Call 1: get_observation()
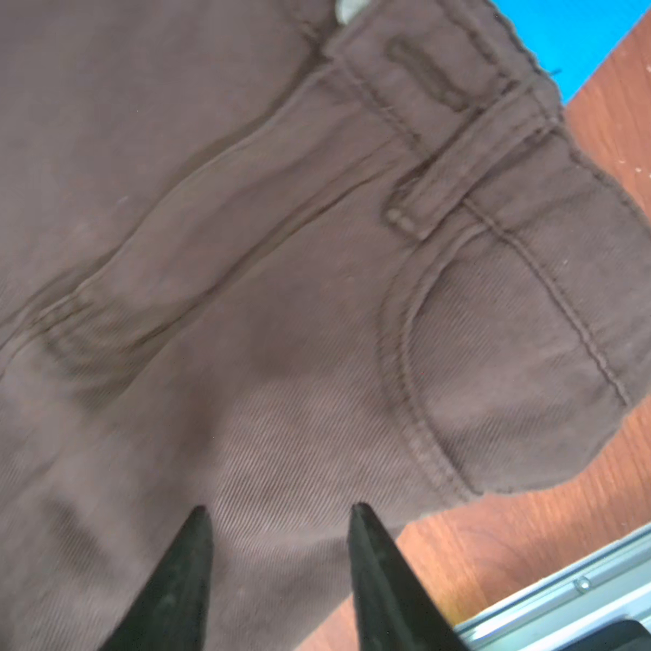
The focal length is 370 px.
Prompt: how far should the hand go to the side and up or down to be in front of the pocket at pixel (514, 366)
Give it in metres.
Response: Approximately 0.070m to the right and 0.027m up.

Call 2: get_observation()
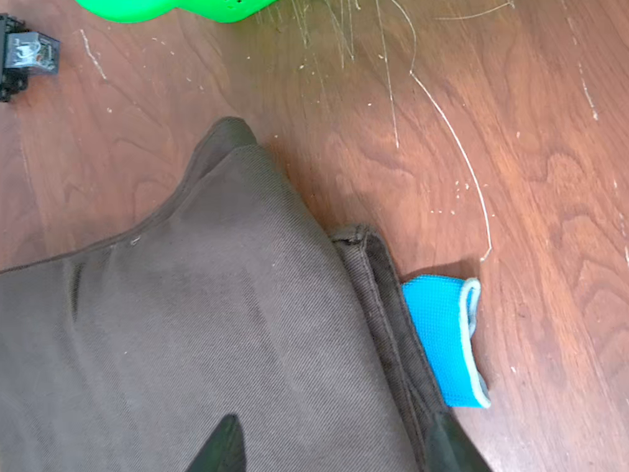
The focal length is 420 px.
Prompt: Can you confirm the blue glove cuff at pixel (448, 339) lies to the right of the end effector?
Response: yes

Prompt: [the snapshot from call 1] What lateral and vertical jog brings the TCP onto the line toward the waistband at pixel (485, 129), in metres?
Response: Correction is 0.062m to the right and 0.086m up.

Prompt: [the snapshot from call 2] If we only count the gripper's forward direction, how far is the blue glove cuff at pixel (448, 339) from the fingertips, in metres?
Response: 0.113m along the approach axis.

